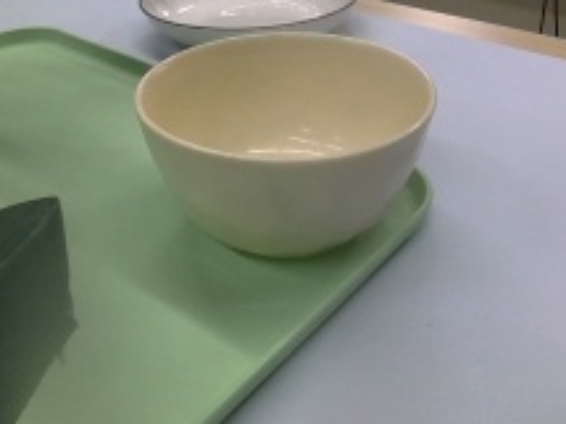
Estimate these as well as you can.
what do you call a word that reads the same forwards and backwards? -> It's called a palindrome.
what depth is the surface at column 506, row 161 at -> ~301 mm
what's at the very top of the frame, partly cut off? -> It's a white dish with a dark rim.
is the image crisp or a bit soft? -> It's a bit soft and low-res, though the main objects are still easy to make out.
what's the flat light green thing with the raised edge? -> A tray
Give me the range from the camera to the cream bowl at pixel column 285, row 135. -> ~296 mm
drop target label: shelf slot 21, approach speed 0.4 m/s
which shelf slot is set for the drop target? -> Slot 21
